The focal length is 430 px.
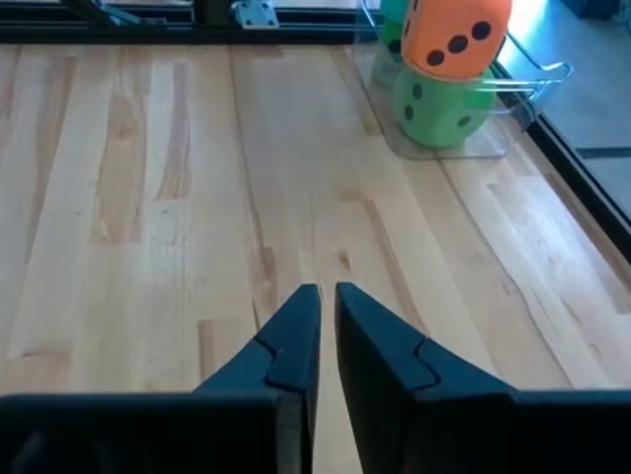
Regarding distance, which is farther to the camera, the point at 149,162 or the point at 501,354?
the point at 149,162

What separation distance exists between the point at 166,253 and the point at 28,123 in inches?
9.14

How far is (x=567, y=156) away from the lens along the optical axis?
49.3cm

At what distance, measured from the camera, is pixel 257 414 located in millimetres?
35

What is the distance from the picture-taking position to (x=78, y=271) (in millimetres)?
333

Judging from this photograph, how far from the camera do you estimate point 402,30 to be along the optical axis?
44.4 cm

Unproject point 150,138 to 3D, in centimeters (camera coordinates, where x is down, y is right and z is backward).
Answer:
(-10.3, -17.3, -44.1)

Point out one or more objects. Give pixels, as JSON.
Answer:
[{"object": "clear tray", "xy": [515, 87]}]

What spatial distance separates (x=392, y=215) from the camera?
0.420 meters

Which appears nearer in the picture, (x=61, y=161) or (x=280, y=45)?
(x=61, y=161)

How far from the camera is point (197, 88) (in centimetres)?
50.7

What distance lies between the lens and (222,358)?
30.8 cm

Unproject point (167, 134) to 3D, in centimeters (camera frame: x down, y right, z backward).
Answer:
(-10.8, -15.8, -44.9)

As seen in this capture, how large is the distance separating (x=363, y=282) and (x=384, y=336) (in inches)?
11.53

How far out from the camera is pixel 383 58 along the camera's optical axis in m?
0.530

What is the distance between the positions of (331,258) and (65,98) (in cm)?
35.4

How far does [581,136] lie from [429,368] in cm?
243.7

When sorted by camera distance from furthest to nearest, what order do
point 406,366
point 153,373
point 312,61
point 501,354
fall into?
point 312,61
point 501,354
point 153,373
point 406,366
